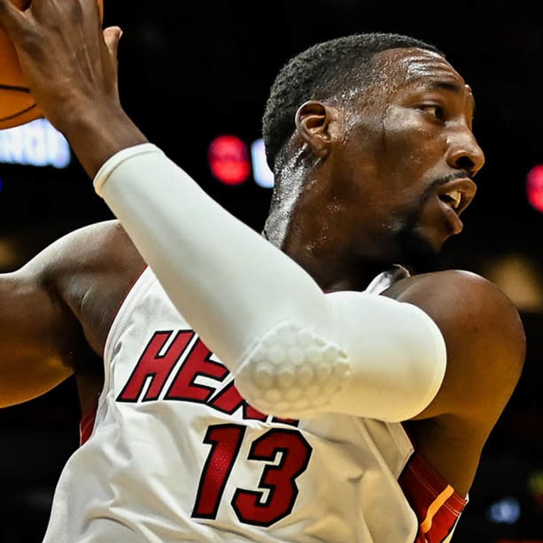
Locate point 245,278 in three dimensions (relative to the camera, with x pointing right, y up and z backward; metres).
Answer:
(-0.04, -0.01, -1.95)

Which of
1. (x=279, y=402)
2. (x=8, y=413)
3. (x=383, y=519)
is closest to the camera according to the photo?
(x=279, y=402)

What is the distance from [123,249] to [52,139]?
592 centimetres

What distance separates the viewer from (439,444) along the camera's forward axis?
2.42 metres

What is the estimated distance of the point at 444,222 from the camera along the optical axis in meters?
2.55

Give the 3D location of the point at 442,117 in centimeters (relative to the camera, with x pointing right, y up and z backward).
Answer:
(32, 29, -263)

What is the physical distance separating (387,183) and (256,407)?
75 centimetres

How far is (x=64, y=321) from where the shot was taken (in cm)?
269

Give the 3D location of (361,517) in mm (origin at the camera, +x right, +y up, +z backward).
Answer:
(145, -398, -2280)

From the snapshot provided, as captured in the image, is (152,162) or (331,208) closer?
(152,162)

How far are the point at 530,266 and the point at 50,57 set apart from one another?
27.4 feet

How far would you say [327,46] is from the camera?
2936 millimetres

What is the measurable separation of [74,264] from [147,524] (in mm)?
625

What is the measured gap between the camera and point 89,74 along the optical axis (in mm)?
2111

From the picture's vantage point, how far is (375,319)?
2077mm

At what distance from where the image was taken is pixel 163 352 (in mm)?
2418

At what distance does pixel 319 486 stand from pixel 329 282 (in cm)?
50

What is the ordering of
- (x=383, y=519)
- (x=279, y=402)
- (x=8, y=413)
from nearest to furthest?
(x=279, y=402) → (x=383, y=519) → (x=8, y=413)

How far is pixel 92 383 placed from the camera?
266 centimetres

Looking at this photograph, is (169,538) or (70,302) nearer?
(169,538)

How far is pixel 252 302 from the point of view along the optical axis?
1.94 metres

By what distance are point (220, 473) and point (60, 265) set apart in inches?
24.7
